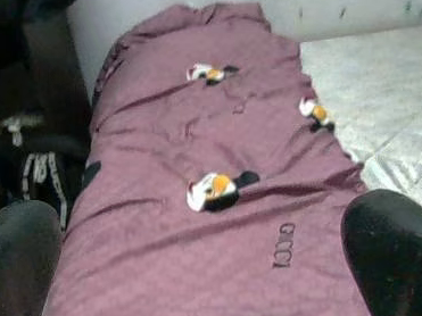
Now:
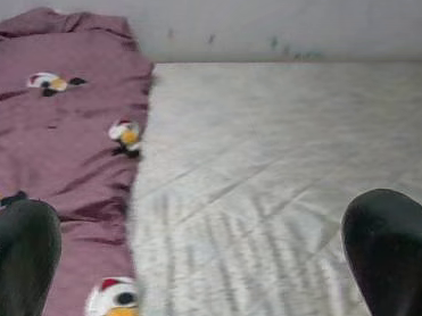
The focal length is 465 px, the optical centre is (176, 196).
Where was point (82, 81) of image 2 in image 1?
[234, 68]
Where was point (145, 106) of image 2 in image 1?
[309, 83]
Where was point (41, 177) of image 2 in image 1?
[253, 158]
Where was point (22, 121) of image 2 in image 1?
[202, 110]
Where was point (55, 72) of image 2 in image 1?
[209, 62]
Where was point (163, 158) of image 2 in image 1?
[355, 129]
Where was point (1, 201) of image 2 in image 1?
[233, 182]
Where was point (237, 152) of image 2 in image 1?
out of view
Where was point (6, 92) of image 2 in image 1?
[171, 87]
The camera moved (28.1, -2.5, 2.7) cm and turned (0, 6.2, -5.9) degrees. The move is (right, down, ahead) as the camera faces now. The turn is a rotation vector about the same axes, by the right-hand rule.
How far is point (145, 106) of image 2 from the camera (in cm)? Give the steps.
Same point in image 1: (309, 83)
Lens distortion: small
Corrected for the turn = (309, 83) rotated by (0, -6.2, 5.9) degrees = (267, 97)
Shift in x = 267 − 145 = 122 px
Pixels from centre = 267 − 176 = 91 px
Depth = (focal length × move right − pixels from centre × move ahead) / shift = (465 × 28.1 − 91 × 2.7) / 122 = (13066.5 − 245.7) / 122 = 12820.8 / 122 = 105.1 cm
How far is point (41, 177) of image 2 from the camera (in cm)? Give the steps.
Same point in image 1: (253, 158)
Lens distortion: small
Corrected for the turn = (253, 158) rotated by (0, -6.2, 5.9) degrees = (206, 164)
Shift in x = 206 − 41 = 165 px
Pixels from centre = 206 − 176 = 30 px
Depth = (focal length × move right − pixels from centre × move ahead) / shift = (465 × 28.1 − 30 × 2.7) / 165 = (13066.5 − 81) / 165 = 12985.5 / 165 = 78.7 cm
